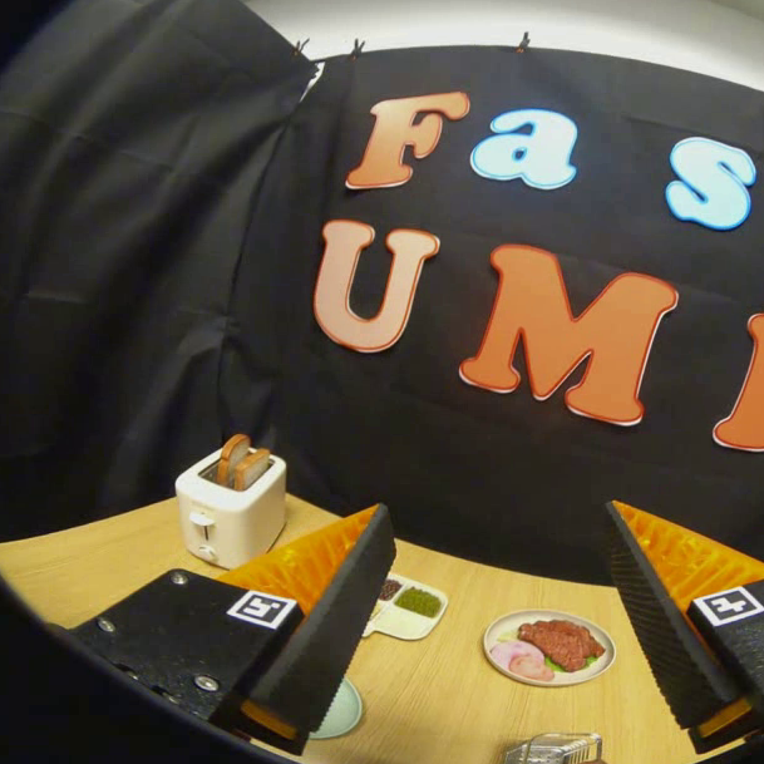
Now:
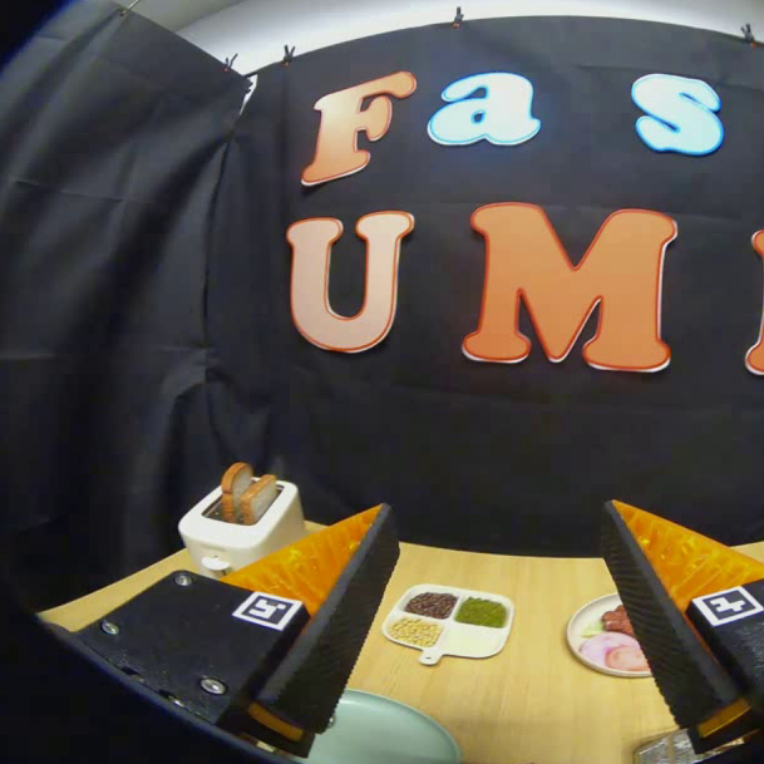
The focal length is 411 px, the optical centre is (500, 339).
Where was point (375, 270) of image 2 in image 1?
[396, 282]
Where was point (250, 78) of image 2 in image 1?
[317, 64]
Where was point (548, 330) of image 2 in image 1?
[538, 371]
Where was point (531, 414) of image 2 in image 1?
[505, 439]
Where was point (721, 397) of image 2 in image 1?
[683, 459]
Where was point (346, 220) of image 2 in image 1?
[379, 229]
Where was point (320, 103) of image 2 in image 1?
[377, 108]
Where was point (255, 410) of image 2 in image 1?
[260, 382]
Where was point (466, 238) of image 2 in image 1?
[482, 272]
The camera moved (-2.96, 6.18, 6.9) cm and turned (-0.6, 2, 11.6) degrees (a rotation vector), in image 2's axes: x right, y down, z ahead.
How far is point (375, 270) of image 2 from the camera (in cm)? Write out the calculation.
Same point in image 1: (396, 282)
Lens distortion: too large to triangulate
Depth ≈ 78.9 cm
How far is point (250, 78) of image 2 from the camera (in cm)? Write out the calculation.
Same point in image 1: (317, 64)
Lens distortion: too large to triangulate
Depth ≈ 87.5 cm
